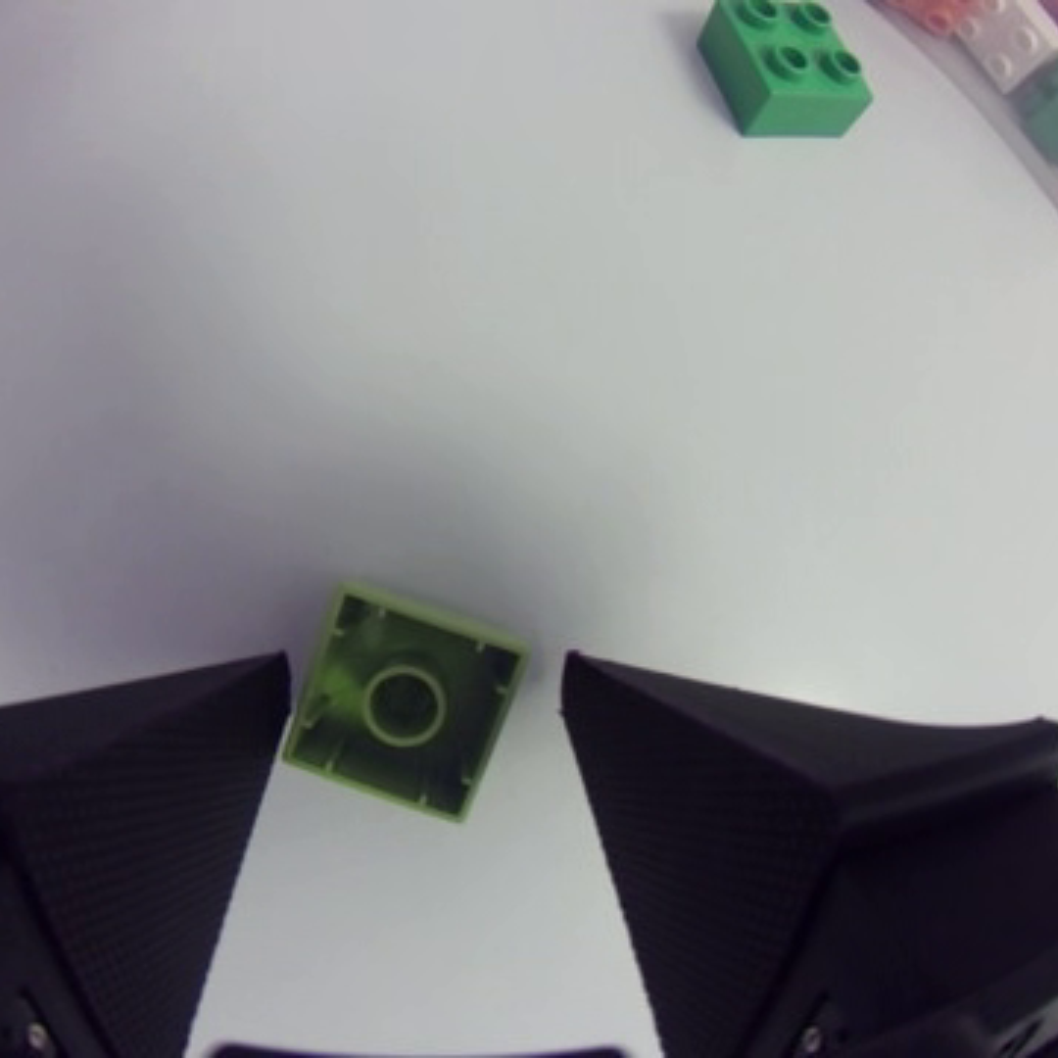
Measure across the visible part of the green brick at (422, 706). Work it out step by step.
Real size ≈ 3.1 cm
Opposite edges: (313, 669), (499, 733)
Size in the image = √((499 - 313)² + (733 - 669)²) = 197 px
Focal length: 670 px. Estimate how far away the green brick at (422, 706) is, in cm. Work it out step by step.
Distance = focal length · real size / size in the image = 670 · 3.1 / 197 = 10.5 cm
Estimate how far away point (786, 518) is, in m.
0.12
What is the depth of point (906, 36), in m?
0.13
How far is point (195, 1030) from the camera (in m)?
0.12
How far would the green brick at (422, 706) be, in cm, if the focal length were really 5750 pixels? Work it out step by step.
Distance = focal length · real size / size in the image = 5750 · 3.1 / 197 = 90.5 cm
